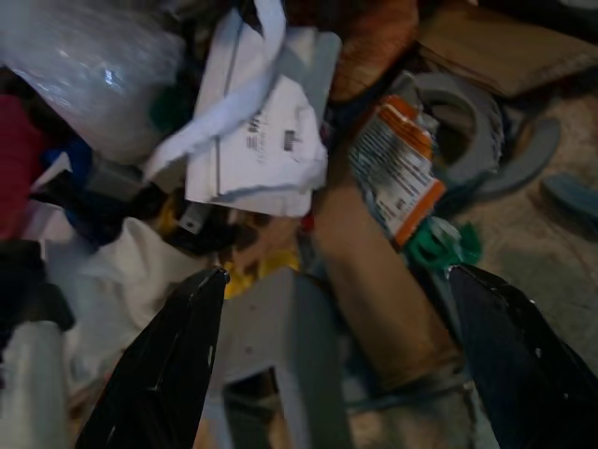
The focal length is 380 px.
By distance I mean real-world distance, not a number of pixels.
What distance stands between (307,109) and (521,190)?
4.11 inches

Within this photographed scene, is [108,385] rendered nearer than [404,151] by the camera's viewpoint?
Yes

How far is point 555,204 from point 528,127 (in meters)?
0.041

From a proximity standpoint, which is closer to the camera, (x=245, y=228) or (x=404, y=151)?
(x=404, y=151)

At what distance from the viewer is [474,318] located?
0.308ft

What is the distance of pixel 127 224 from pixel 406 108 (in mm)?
157

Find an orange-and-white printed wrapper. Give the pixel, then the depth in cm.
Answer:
(397, 167), 18.1 cm

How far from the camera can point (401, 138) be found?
183mm

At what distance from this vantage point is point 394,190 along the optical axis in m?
0.181

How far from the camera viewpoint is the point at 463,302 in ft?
0.327

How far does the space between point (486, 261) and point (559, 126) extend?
71 millimetres

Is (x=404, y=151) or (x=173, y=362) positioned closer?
(x=173, y=362)

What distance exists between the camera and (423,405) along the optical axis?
0.509 ft

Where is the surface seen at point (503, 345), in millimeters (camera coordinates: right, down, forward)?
(43, 26, 80)

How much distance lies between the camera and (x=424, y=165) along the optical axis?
0.560ft

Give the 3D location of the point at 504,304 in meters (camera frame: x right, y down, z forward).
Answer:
(0.043, 0.017, 0.081)

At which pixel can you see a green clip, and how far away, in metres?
(439, 244), 0.165 metres

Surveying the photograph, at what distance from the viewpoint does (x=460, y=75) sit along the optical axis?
19.1cm

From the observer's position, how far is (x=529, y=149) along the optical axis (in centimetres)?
17.4
